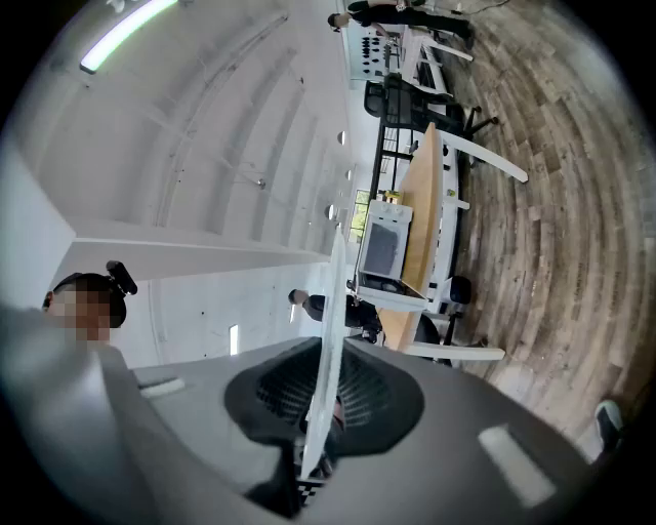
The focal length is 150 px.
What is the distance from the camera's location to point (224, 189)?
223.0cm

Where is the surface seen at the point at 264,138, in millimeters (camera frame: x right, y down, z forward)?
(-1348, -2636, 2636)

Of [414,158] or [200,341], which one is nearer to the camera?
[414,158]

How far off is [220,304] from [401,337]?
3.485 meters

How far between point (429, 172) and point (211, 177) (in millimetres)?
2811

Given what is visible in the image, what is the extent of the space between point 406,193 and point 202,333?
3833mm

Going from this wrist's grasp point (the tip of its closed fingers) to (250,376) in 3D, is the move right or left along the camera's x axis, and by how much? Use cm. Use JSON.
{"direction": "left", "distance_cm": 2.6}

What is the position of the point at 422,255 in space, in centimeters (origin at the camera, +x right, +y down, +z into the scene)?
(38.3, -2.8, 57.0)

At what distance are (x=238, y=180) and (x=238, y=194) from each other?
25.0 centimetres

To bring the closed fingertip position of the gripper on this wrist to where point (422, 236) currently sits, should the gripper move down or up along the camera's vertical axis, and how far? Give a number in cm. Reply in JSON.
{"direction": "up", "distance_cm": 16.6}

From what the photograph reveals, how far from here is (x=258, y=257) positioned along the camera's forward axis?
1781 mm

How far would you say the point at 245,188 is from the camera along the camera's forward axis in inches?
104.54

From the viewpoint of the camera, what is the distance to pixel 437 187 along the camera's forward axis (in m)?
0.552

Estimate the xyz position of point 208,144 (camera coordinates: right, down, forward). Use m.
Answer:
(-1.777, -1.763, 1.606)

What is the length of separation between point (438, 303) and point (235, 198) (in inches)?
135.10

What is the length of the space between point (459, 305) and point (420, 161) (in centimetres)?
116.6

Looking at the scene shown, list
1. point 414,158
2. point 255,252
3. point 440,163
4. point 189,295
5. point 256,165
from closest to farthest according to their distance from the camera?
point 440,163
point 414,158
point 255,252
point 189,295
point 256,165

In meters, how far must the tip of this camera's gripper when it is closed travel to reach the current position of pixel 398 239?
0.806

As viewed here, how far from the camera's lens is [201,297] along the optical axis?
7.803 ft

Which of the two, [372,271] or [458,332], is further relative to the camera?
[458,332]

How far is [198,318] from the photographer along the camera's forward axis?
7.592ft

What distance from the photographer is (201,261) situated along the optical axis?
101.4cm

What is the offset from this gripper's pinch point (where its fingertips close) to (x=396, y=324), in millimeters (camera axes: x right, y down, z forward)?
(337, 248, 581)

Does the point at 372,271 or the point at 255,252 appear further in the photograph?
the point at 255,252

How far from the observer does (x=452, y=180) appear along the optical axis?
4.202ft

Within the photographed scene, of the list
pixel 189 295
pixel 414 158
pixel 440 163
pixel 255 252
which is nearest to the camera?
pixel 440 163

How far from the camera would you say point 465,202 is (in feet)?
3.669
